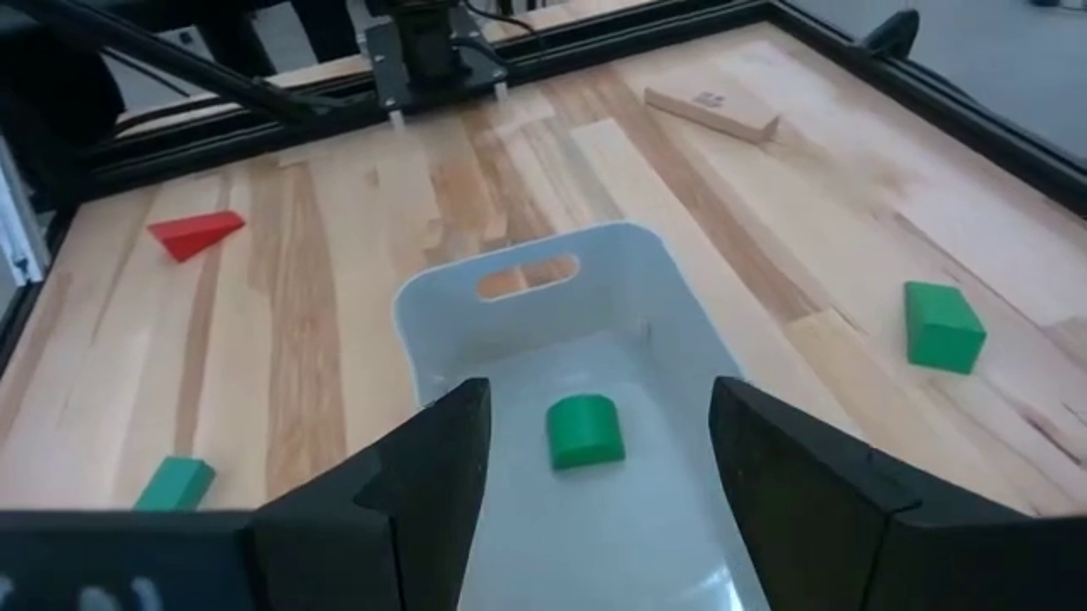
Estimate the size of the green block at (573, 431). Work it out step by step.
Actual size ≈ 3.6 cm
Opposite edges: (549, 435), (619, 424)
Size in the image = √((619 − 549)² + (435 − 424)²) = 71 px
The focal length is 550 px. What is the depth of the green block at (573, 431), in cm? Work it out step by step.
Depth = focal length × actual size / size in the image = 550 × 3.6 / 71 = 27.9 cm
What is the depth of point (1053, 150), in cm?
38.3
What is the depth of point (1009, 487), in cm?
25.1
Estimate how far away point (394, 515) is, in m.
0.059
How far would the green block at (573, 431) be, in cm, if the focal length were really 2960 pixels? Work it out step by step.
Depth = focal length × actual size / size in the image = 2960 × 3.6 / 71 = 150.1 cm
